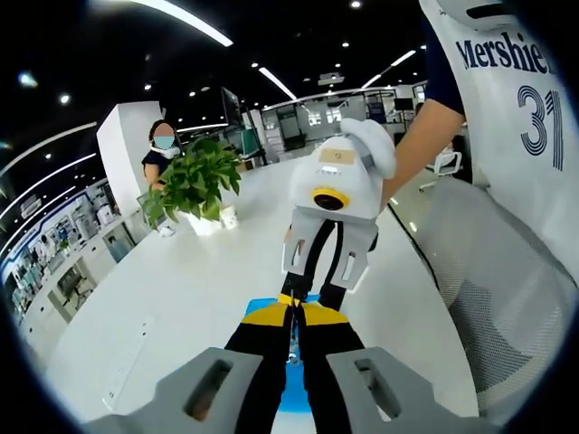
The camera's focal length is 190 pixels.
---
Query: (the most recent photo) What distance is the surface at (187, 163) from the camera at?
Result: 55.5 centimetres.
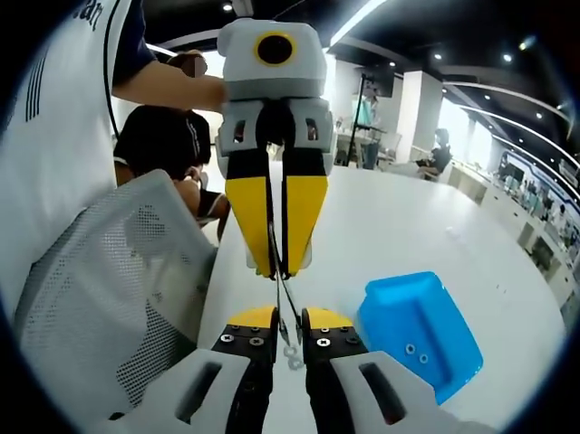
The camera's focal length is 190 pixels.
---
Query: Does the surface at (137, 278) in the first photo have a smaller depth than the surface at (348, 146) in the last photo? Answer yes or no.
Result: Yes.
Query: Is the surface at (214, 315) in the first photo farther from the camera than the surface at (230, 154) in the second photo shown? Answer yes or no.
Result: Yes.
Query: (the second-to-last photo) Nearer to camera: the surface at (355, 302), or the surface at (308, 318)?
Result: The surface at (308, 318).
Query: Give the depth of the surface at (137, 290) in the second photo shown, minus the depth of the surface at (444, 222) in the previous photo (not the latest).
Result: -13.1 centimetres.
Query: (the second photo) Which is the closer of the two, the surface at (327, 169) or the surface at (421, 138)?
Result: The surface at (327, 169).
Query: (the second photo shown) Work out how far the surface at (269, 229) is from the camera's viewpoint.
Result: 8.3 centimetres.
